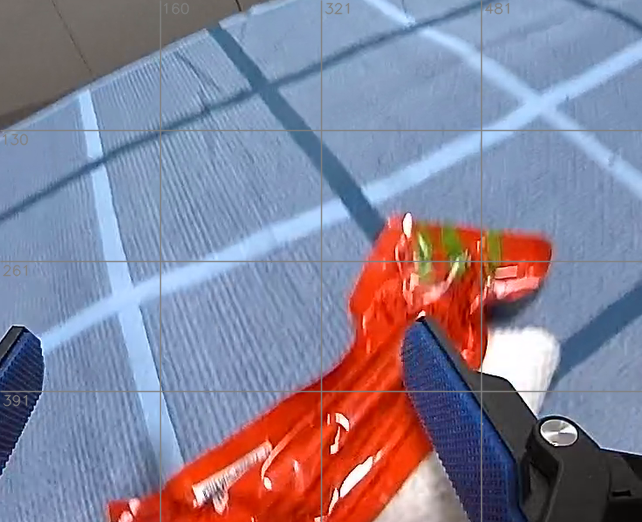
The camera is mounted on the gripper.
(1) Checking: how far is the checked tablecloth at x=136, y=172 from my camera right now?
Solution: 10.6 inches
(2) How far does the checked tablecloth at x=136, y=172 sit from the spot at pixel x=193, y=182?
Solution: 1.5 inches
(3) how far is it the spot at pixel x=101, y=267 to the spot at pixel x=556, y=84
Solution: 9.5 inches
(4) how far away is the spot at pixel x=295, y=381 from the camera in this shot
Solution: 7.2 inches
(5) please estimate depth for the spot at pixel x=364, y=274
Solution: 7.6 inches
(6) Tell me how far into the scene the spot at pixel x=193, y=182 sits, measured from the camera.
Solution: 10.0 inches
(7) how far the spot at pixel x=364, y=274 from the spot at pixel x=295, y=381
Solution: 1.7 inches
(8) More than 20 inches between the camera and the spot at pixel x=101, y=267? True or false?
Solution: false
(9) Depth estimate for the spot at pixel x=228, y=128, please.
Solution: 10.9 inches
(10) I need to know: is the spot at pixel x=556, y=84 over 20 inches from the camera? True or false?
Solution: false
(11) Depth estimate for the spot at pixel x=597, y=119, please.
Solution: 8.9 inches
